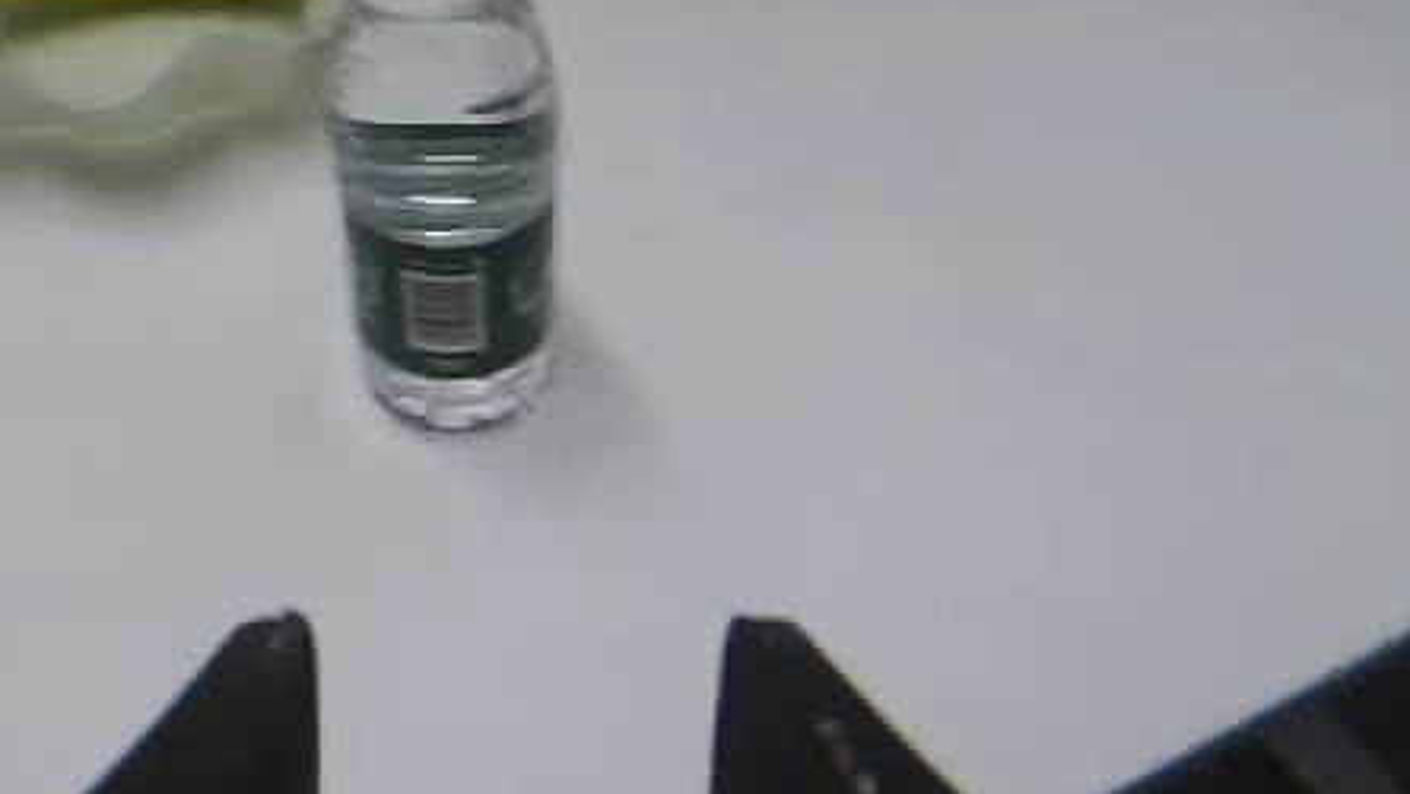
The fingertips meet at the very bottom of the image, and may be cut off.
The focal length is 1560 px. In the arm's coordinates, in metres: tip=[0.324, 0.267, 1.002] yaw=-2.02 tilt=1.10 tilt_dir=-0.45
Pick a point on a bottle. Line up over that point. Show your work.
Bottle: pixel (449, 179)
Spot straight below the gripper: below the picture
Offset right in the picture ≈ -0.009 m
Offset up in the picture ≈ 0.220 m
Picture right, in the arm's axes = (cos(yaw), sin(yaw)) = (cos(-2.02), sin(-2.02)) = (-0.434, -0.901)
Picture up, in the arm's axes = (-sin(yaw), cos(yaw)) = (0.901, -0.434)
Move = offset right * picture right + offset up * picture up = -0.009 * (-0.434, -0.901) + 0.220 * (0.901, -0.434) = (0.202, -0.087) m
Goal = tip + move = (0.324, 0.267) + (0.202, -0.087) = (0.526, 0.180) m
Distance to move = sqrt(0.202^2 + (-0.087)^2) = 0.220 m
Already lined up (within 0.02 m)? 0.220 >= 0.02, so no
